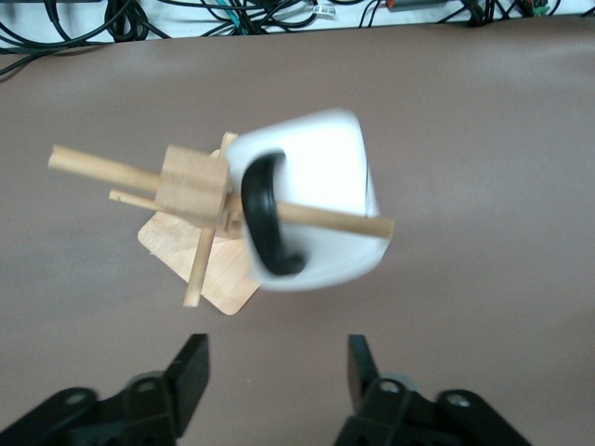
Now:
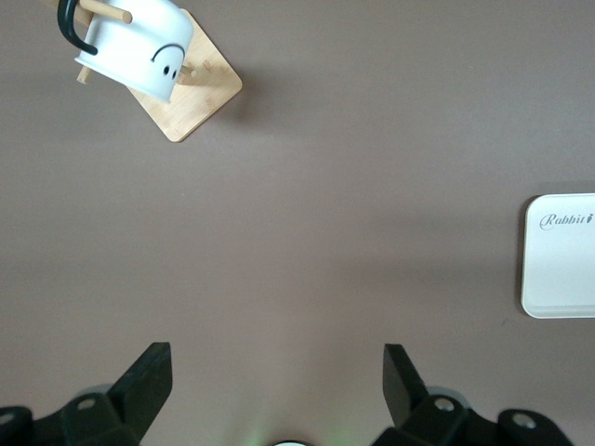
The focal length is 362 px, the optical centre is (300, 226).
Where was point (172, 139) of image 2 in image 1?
[226, 312]
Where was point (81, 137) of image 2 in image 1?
[90, 334]
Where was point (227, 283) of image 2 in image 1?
out of view
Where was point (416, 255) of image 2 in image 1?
[538, 380]
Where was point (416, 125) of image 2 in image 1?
[501, 236]
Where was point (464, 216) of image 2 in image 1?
[572, 323]
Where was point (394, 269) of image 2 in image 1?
[520, 405]
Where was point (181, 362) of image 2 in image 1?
out of view
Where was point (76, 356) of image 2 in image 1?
out of view
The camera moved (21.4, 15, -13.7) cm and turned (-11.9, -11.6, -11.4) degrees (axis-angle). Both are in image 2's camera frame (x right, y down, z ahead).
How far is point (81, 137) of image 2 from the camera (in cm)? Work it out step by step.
Same point in image 1: (90, 334)
Lens distortion: small
Without the rotation = (90, 334) rotated by (11.9, 11.6, 11.4) degrees = (175, 219)
Parallax in x = 175 - 81 = 94 px
Pixels from centre = 175 - 300 = -125 px
Depth = (focal length * move right - pixels from centre * move ahead) / parallax = (362 * 21.4 - (-125) * (-13.7)) / 94 = (7746.8 - 1712.5) / 94 = 6034.3 / 94 = 64.2 cm
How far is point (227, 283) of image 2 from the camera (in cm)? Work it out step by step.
Same point in image 1: out of view, so can't triangulate
Estimated depth ≈ 66.5 cm
